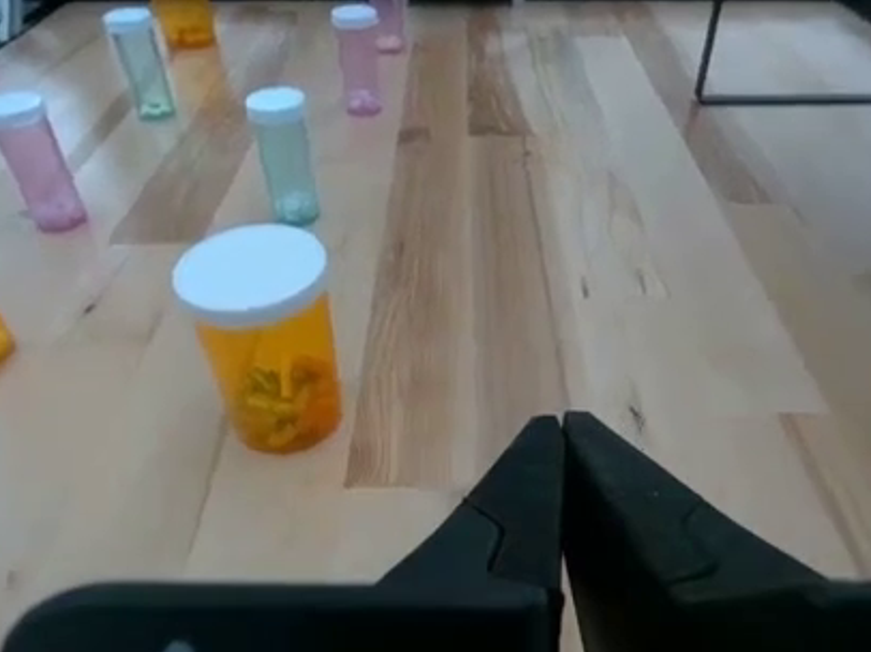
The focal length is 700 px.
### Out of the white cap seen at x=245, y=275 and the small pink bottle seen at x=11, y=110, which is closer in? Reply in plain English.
Of the white cap seen at x=245, y=275 and the small pink bottle seen at x=11, y=110, the one in front from the camera's view is the white cap.

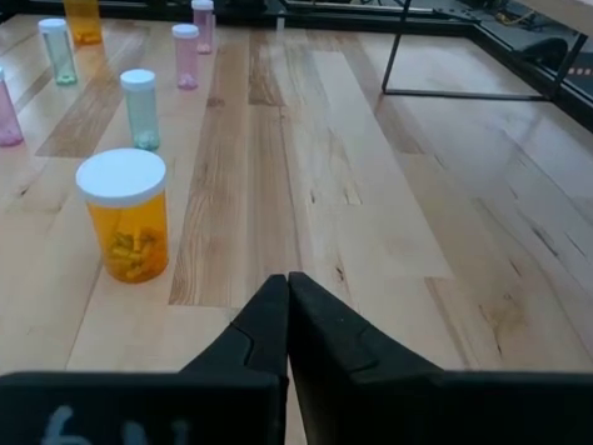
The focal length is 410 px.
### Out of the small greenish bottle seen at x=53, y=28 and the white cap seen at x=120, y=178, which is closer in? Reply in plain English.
Of the small greenish bottle seen at x=53, y=28 and the white cap seen at x=120, y=178, the one in front from the camera's view is the white cap.

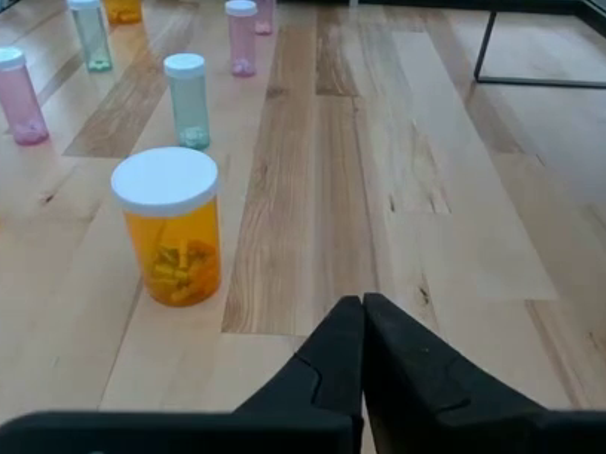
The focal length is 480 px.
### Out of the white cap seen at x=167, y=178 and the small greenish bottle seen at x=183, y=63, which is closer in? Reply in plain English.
Of the white cap seen at x=167, y=178 and the small greenish bottle seen at x=183, y=63, the one in front from the camera's view is the white cap.

